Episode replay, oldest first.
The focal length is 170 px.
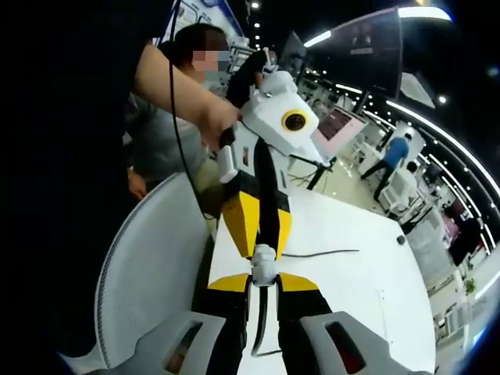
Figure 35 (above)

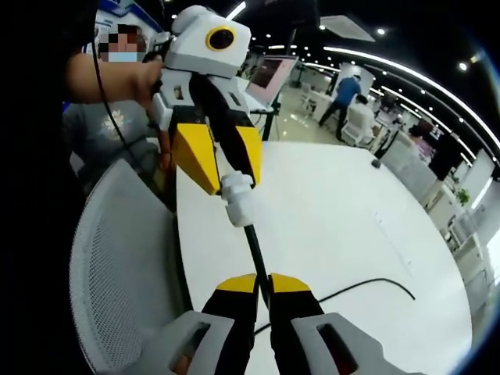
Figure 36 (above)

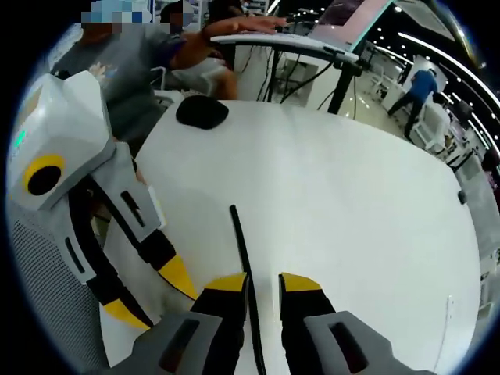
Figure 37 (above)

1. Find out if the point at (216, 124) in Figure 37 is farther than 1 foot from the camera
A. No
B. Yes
A. No
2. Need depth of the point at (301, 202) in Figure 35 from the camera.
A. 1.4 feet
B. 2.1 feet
B. 2.1 feet
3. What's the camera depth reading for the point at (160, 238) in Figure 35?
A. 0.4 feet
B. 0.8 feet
B. 0.8 feet
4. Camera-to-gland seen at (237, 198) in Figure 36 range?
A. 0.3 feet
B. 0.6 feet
A. 0.3 feet
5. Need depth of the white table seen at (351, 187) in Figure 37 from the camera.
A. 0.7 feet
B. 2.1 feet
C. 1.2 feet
A. 0.7 feet
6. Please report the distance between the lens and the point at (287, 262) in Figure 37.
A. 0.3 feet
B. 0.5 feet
B. 0.5 feet
